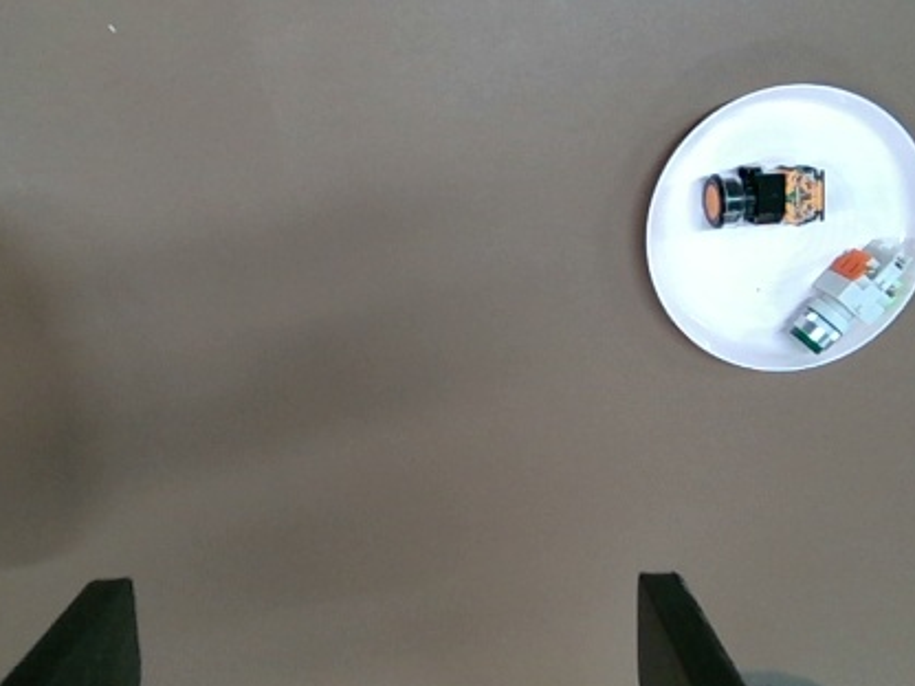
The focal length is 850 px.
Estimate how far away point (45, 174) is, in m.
0.548
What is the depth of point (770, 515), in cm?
60.0
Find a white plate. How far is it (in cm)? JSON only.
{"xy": [733, 284], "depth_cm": 56.1}
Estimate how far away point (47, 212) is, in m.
0.553
